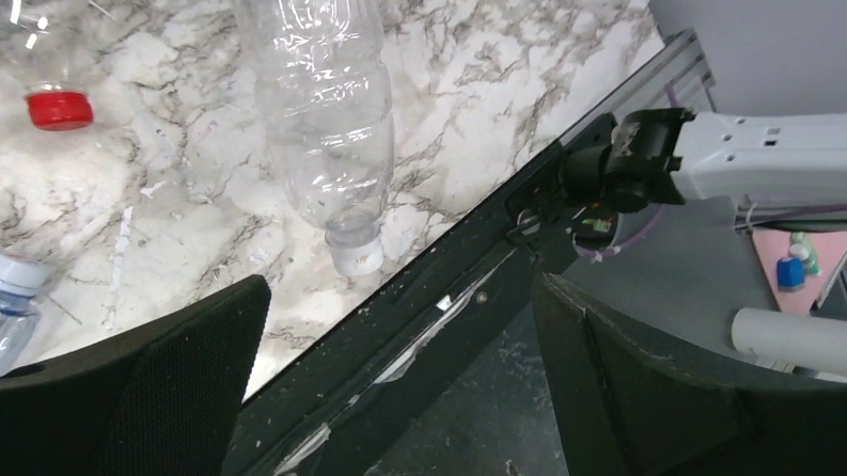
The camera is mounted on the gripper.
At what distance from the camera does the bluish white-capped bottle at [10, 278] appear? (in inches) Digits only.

10.6

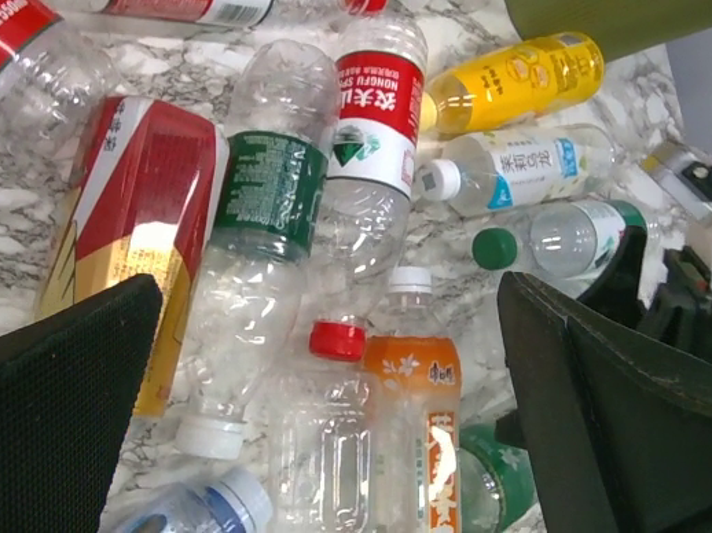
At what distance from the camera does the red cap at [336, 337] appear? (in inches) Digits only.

13.2

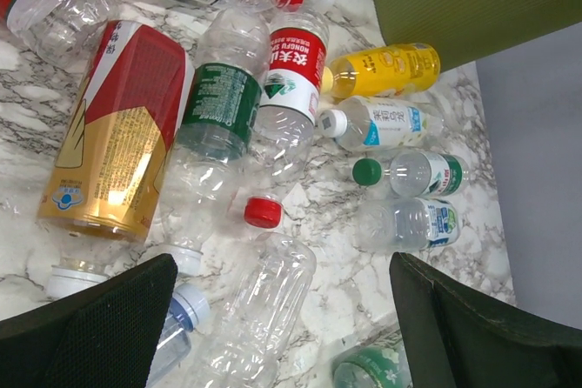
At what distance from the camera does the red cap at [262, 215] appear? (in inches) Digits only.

12.7

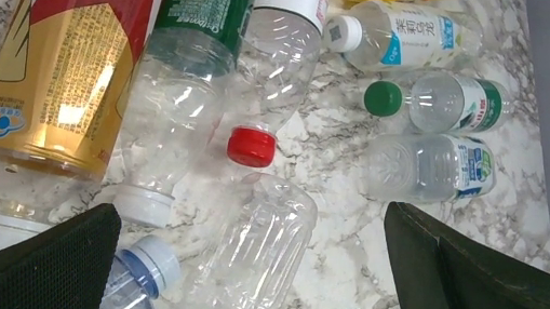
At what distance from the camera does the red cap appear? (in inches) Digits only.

12.2

